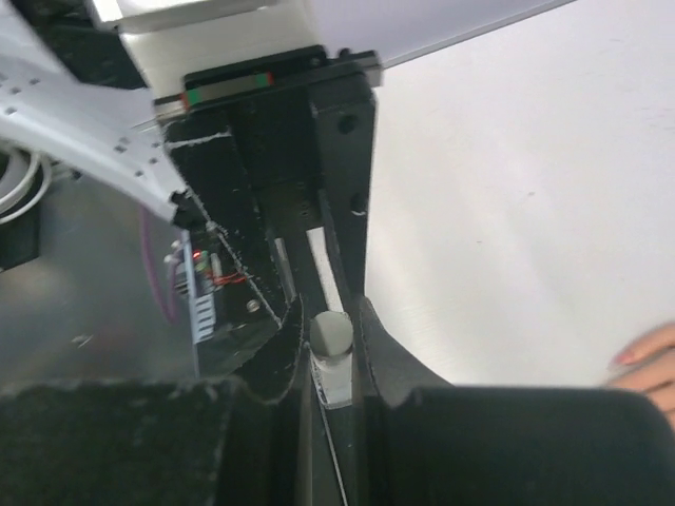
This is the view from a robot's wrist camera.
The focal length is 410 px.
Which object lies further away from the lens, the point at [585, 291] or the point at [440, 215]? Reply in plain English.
The point at [440, 215] is further away.
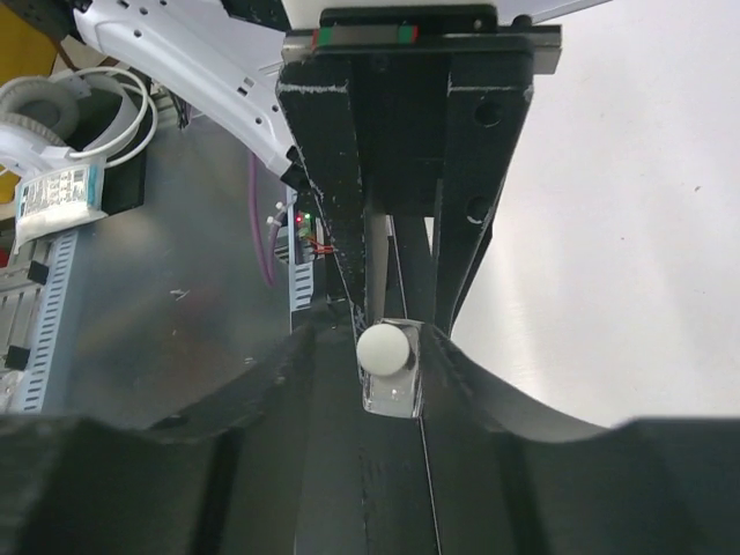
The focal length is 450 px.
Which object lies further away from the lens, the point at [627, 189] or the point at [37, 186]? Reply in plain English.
The point at [37, 186] is further away.
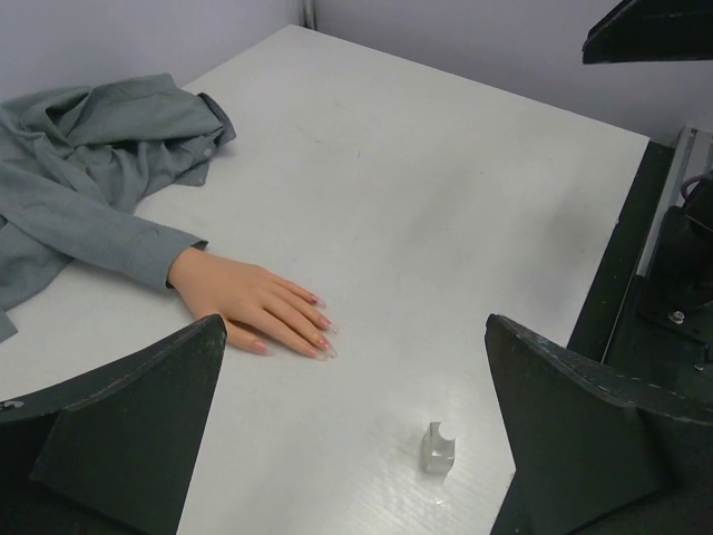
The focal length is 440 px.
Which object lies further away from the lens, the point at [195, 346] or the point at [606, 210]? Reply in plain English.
The point at [606, 210] is further away.
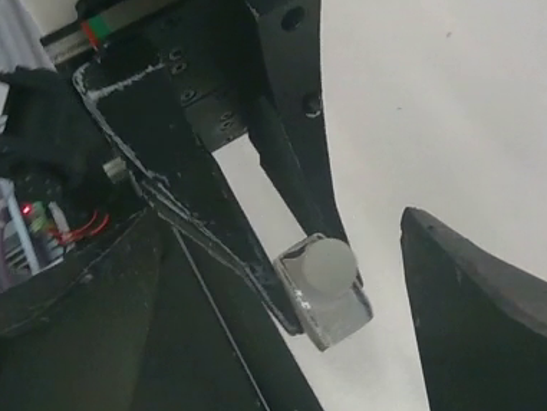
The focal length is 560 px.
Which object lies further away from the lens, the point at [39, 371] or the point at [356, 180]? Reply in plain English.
The point at [356, 180] is further away.
